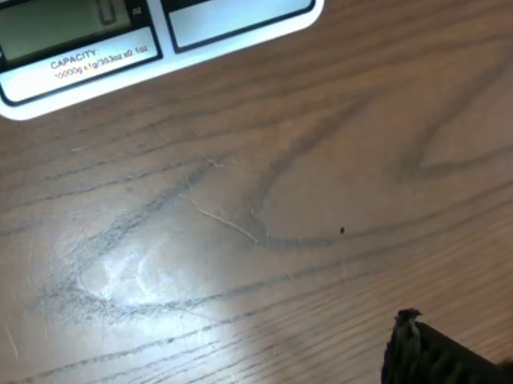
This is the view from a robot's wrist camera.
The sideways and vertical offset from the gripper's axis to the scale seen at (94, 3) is 1 in to the left and 2 in up.
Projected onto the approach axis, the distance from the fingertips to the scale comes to 5 in.
